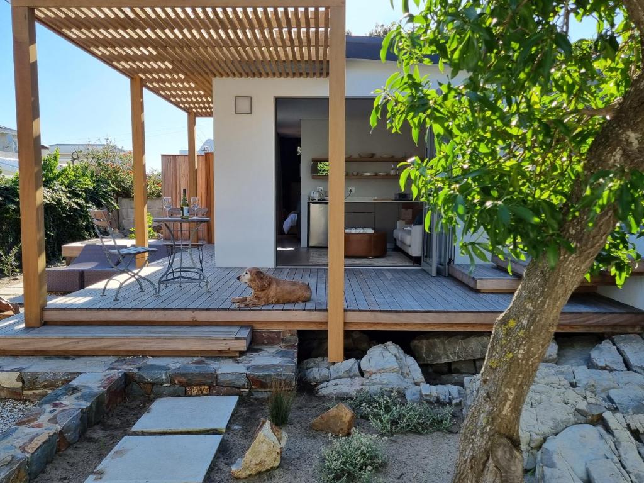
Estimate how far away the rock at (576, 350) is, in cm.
419.1
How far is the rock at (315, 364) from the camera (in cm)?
402.0
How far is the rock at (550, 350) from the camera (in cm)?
394.1
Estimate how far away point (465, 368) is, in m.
4.36
